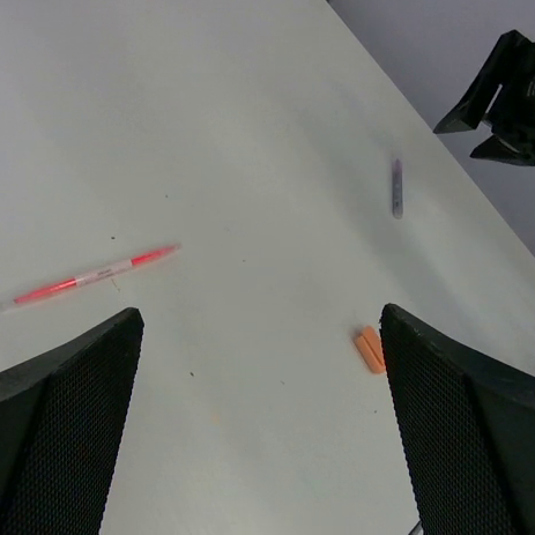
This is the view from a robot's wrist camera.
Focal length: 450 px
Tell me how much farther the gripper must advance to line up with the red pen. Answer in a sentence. The red pen is 17 centimeters ahead.
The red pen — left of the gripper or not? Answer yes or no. Yes
